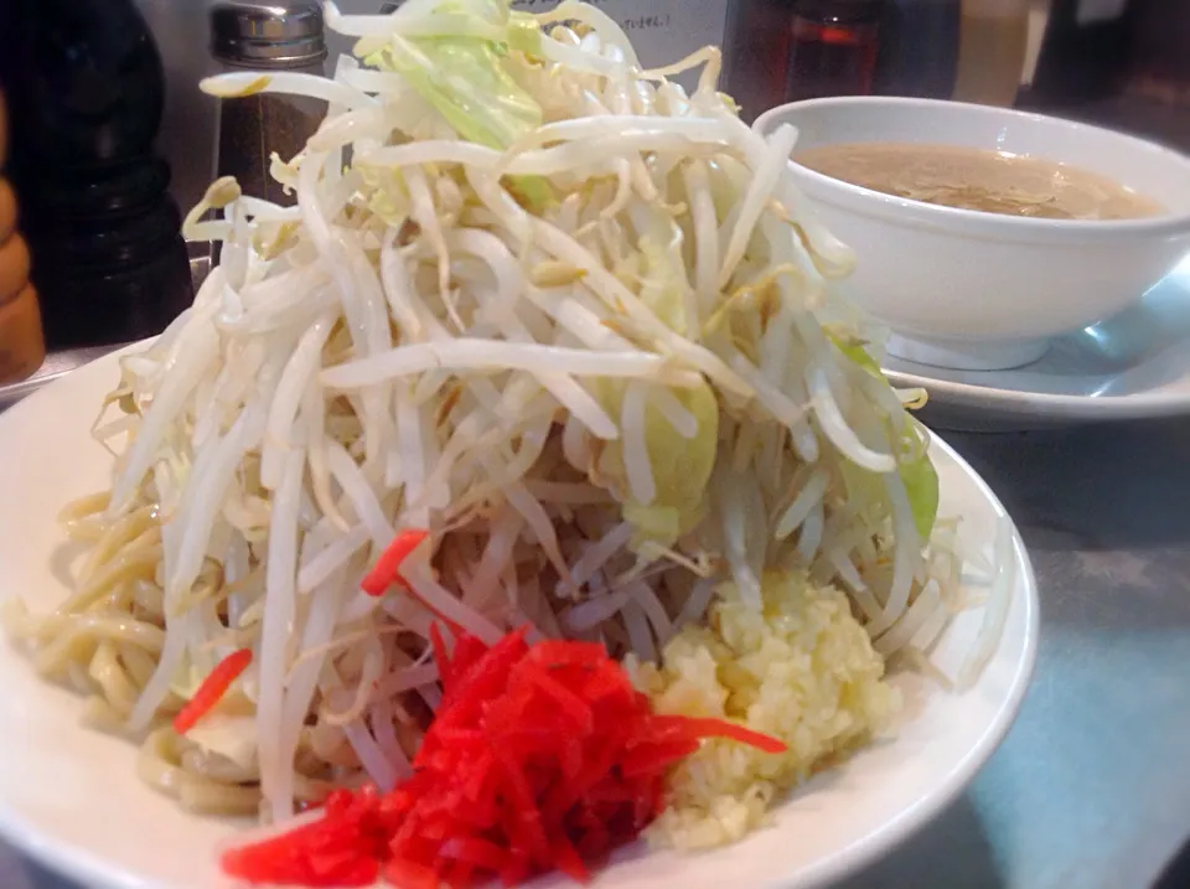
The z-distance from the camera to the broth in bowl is 22.8 inches.
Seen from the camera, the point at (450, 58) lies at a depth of 14.6 inches.
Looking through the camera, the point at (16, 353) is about 22.1 inches away.
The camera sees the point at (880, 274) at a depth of 20.0 inches.
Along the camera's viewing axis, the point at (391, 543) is 13.9 inches out.
